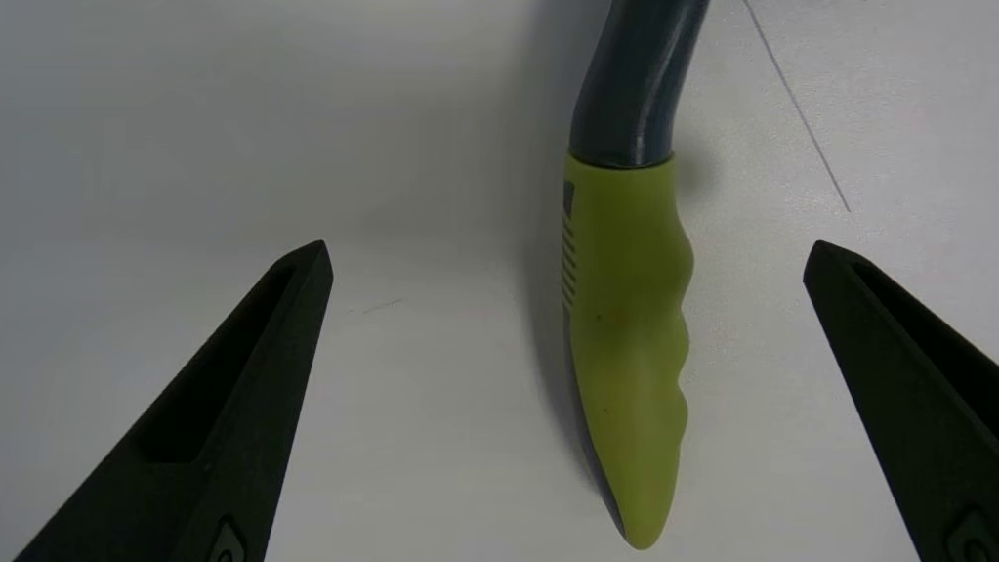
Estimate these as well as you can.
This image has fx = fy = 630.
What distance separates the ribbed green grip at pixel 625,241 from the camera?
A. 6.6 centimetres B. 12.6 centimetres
B
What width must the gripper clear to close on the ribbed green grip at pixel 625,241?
2.7 centimetres
